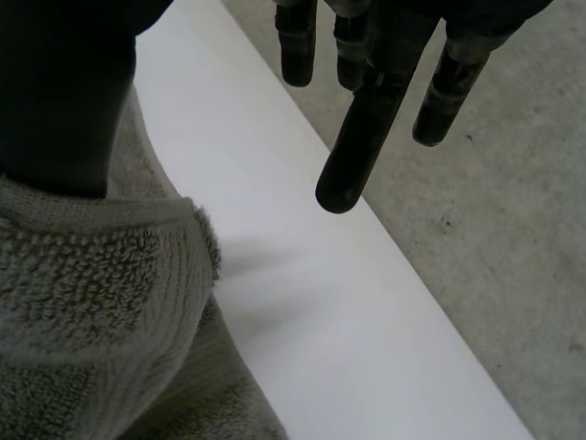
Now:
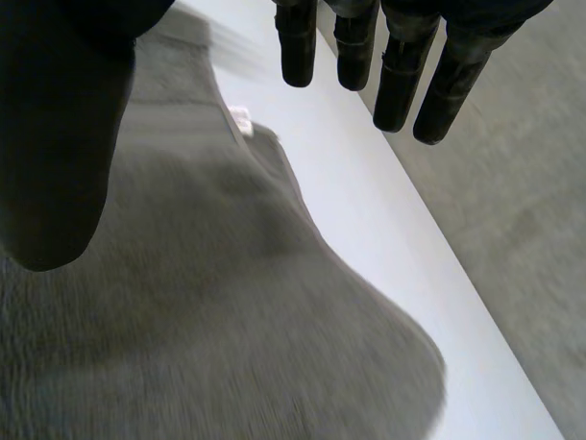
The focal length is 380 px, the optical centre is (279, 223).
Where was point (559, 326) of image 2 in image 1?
[424, 201]
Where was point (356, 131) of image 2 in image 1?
[225, 48]
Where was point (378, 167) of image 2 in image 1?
[248, 79]
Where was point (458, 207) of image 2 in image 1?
[332, 111]
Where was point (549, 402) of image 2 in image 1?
[424, 274]
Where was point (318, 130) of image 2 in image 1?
[171, 39]
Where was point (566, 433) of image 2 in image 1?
[439, 298]
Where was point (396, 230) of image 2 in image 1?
[257, 126]
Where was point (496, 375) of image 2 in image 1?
[362, 248]
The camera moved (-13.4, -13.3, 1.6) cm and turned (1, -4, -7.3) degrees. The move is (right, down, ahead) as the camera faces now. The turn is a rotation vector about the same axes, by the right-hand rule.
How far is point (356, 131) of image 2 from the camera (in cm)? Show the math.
In image 1: (225, 48)
Lens distortion: small
Without the rotation = (225, 48) rotated by (-1, 4, 7.3) degrees = (274, 53)
Shift in x = 274 - 356 = -82 px
Pixels from centre = 274 - 279 = -5 px
Depth = (focal length · move right - pixels from centre · move ahead) / shift = (380 · (-13.4) - (-5) · 1.6) / (-82) = (-5092 - (-8)) / (-82) = -5084 / (-82) = 62.0 cm
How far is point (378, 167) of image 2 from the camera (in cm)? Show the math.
In image 1: (248, 79)
Lens distortion: small
Without the rotation = (248, 79) rotated by (-1, 4, 7.3) degrees = (293, 86)
Shift in x = 293 - 378 = -85 px
Pixels from centre = 293 - 279 = 14 px
Depth = (focal length · move right - pixels from centre · move ahead) / shift = (380 · (-13.4) - 14 · 1.6) / (-85) = (-5092 - 22.4) / (-85) = -5114.4 / (-85) = 60.2 cm
